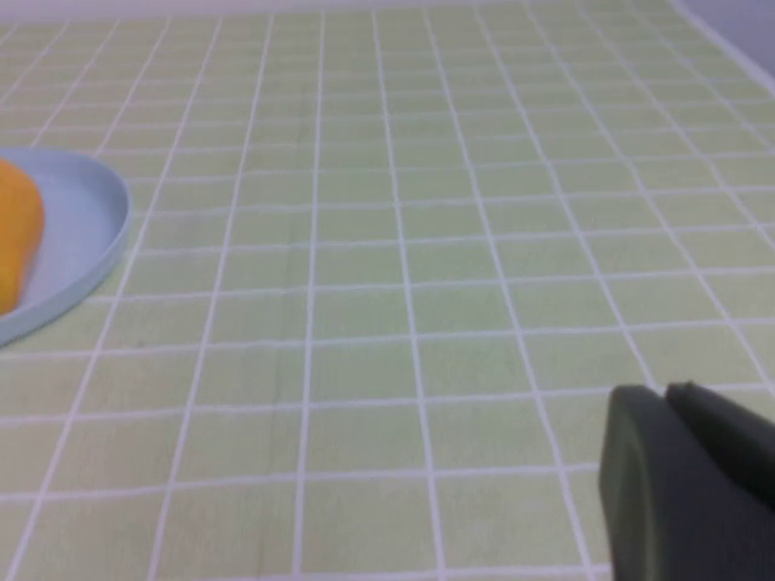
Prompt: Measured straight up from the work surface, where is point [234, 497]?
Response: approximately 0.0 cm

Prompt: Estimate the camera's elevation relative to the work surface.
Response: approximately 23.3 cm

